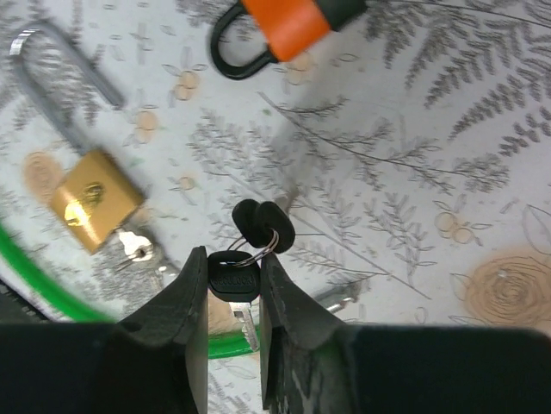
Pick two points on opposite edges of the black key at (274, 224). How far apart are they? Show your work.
Real size ≈ 2.1 cm
Opposite edges: (261, 204), (290, 247)
Apparent size = √((290 - 261)² + (247 - 204)²) = 52 px
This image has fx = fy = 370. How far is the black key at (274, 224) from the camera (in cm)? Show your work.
Depth = focal length · real size / apparent size = 370 · 2.1 / 52 = 14.9 cm
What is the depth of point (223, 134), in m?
0.205
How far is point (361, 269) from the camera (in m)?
0.202
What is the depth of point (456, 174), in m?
0.172
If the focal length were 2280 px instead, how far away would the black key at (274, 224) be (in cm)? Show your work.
Depth = focal length · real size / apparent size = 2280 · 2.1 / 52 = 92.1 cm
